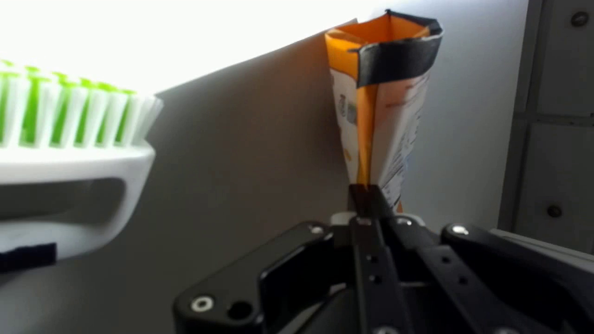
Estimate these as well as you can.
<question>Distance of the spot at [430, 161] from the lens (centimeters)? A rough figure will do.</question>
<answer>35 cm</answer>
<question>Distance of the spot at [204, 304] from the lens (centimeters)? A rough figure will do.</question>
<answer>9 cm</answer>
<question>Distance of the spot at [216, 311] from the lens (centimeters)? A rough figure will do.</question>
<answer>8 cm</answer>
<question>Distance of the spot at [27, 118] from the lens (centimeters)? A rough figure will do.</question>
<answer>10 cm</answer>
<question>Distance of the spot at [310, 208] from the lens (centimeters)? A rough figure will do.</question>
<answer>23 cm</answer>
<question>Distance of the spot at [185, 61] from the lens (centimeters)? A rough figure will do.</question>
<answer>15 cm</answer>
